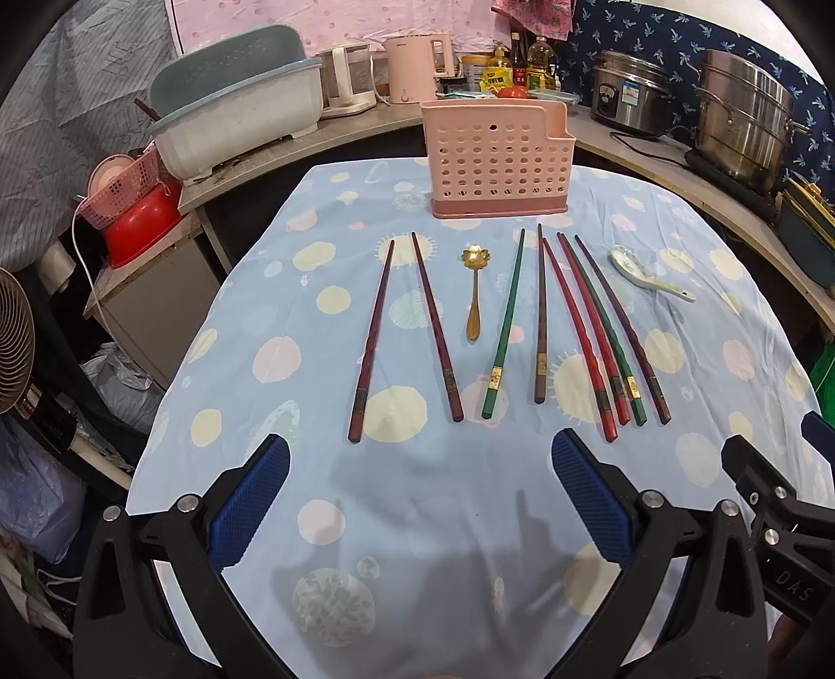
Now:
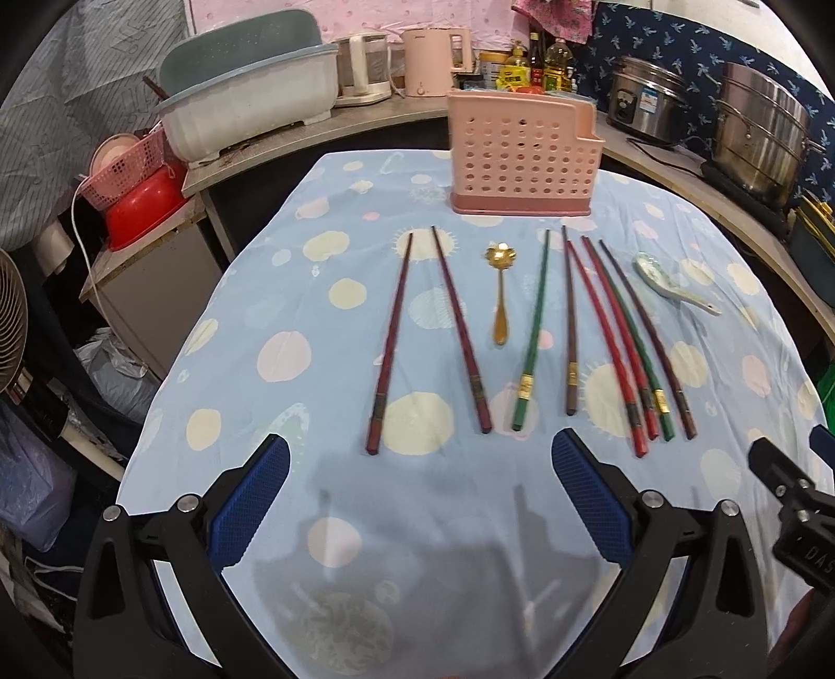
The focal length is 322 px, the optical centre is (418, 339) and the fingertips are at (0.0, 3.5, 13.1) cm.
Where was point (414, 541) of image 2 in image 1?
[391, 519]
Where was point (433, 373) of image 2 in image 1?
[410, 368]
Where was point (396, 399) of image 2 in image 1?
[376, 393]
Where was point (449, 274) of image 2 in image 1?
[427, 277]
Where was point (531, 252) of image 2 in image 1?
[506, 251]
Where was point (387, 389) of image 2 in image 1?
[368, 384]
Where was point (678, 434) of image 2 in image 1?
[651, 419]
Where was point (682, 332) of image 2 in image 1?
[657, 320]
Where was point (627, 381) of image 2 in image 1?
[597, 369]
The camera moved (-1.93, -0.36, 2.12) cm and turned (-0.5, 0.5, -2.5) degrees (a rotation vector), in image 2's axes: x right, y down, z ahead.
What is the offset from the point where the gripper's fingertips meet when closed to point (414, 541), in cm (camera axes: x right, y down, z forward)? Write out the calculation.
In image 1: (391, 519)
Lens distortion: too large to triangulate
Depth by eye ≈ 14.7 cm
Right of the camera ≈ -0.2 cm
Down from the camera ≈ 10.8 cm
Offset = (right, down, depth) - fingertips = (-0.2, 10.8, 14.7) - (0.0, 3.5, 13.1) = (-0.2, 7.3, 1.6) cm
Between the fingers? no
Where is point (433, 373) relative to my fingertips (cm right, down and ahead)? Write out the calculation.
In image 1: (410, 368)
Lens distortion: small
Corrected for the turn = (410, 368) rotated by (0.5, -0.5, 2.5) degrees = (406, 365)
Parallax in x = 406 - 433 = -27 px
Pixels from centre = 406 - 418 = -12 px
Depth = (focal length · move right - pixels from centre · move ahead) / parallax = (322 · (-1.93) - (-12) · 2.12) / (-27) = (-621.46 - (-25.44)) / (-27) = -596.02 / (-27) = 22.1 cm
Right of the camera = (x - centre x) · depth / focal length = (433 - 418) · 22.1 / 322 = 1.0 cm
Down from the camera = (y - centre y) · depth / focal length = (373 - 339) · 22.1 / 322 = 2.3 cm
Offset = (right, down, depth) - fingertips = (1.0, 2.3, 22.1) - (0.0, 3.5, 13.1) = (1.0, -1.2, 9.0) cm
Between the fingers? no
